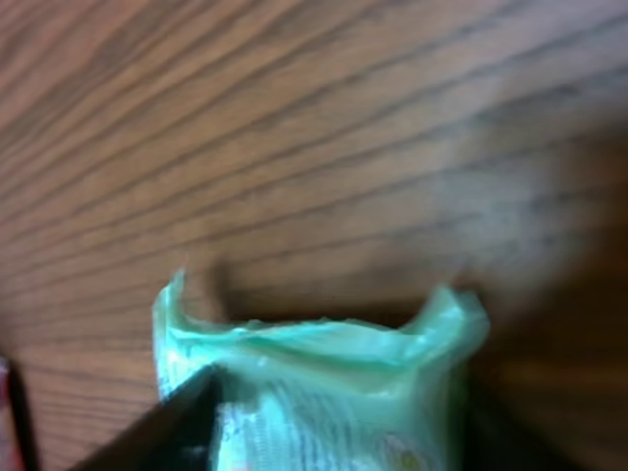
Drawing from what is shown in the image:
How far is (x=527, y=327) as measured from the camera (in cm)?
8.6

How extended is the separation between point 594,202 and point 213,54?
0.10m

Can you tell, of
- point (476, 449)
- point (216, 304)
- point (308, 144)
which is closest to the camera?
point (476, 449)

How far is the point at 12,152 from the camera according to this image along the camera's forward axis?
0.554 feet

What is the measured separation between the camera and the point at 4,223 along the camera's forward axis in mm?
181

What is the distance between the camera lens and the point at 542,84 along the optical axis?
0.08 meters

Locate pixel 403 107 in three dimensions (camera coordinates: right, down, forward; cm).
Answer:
(2.0, -2.8, 9.1)

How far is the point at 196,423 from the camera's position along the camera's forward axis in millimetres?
79

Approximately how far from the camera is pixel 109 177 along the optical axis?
14.3 centimetres

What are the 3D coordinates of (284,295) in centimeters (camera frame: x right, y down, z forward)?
(-0.8, 1.6, 11.6)

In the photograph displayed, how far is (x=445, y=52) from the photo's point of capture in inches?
3.35

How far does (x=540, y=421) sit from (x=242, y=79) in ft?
0.35

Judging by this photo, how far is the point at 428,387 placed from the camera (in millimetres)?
85

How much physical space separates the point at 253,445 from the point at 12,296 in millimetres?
150

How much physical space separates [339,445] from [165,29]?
0.12 m

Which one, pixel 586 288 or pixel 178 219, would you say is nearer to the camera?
pixel 586 288

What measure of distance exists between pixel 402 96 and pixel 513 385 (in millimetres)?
67

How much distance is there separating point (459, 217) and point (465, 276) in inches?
0.51

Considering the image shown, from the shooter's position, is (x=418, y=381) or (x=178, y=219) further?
(x=178, y=219)

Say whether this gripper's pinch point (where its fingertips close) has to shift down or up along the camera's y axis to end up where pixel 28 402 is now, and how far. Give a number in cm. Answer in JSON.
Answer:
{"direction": "down", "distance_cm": 4.2}

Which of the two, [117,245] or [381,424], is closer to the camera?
[381,424]

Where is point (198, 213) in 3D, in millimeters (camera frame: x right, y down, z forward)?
(-34, -6, 126)

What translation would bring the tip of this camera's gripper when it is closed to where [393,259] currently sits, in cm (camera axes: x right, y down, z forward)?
(1.5, -2.9, 0.4)

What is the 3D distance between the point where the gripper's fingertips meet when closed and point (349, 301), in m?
0.02

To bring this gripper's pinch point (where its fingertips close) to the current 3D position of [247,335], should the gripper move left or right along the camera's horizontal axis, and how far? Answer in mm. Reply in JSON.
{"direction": "left", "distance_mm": 19}

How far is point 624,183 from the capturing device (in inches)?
2.90

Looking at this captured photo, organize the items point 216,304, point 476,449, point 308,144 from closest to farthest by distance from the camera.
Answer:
point 476,449, point 308,144, point 216,304
